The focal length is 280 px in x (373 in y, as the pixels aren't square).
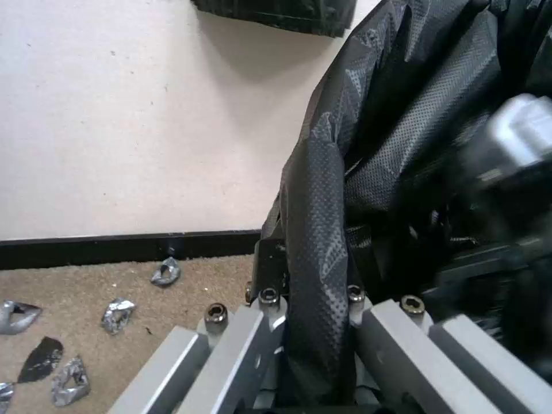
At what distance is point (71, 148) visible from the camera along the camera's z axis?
48.1 cm

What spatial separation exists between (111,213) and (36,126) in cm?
16.1

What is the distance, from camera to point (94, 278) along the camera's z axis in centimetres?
56.3

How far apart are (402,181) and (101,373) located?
516 millimetres

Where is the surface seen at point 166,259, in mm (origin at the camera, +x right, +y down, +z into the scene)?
(-242, 83, 620)

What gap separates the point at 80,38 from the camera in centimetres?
41.4

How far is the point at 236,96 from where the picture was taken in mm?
508

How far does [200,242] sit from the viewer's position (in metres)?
0.630

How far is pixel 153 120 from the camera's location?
1.619 ft

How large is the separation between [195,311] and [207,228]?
140 mm

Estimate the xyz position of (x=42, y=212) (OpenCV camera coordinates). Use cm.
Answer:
(-43.7, 0.5, 51.9)

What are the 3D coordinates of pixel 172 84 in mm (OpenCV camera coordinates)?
(-176, -158, 474)

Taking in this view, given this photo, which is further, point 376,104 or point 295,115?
point 295,115

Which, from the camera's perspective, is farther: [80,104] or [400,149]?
[80,104]

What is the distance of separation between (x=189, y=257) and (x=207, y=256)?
1.56 inches

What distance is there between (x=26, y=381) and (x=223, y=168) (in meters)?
0.412

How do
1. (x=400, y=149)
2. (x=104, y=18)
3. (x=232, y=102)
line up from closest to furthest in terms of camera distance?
(x=400, y=149)
(x=104, y=18)
(x=232, y=102)

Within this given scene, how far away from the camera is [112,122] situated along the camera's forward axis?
47.8 centimetres

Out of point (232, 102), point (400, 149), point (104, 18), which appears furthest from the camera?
point (232, 102)

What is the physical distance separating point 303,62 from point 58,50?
1.276ft

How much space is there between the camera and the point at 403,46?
15.9 centimetres

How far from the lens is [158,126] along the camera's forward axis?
499mm
